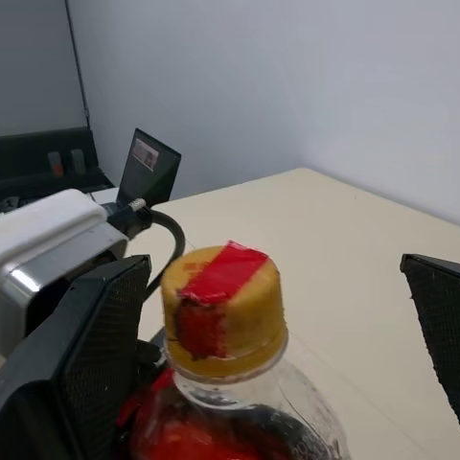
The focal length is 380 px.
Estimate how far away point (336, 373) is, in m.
0.35
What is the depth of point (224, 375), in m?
0.09
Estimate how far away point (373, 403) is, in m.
0.32
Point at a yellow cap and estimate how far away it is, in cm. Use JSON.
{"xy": [226, 339], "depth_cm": 8.0}
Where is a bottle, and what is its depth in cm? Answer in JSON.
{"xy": [233, 402], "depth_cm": 9.0}
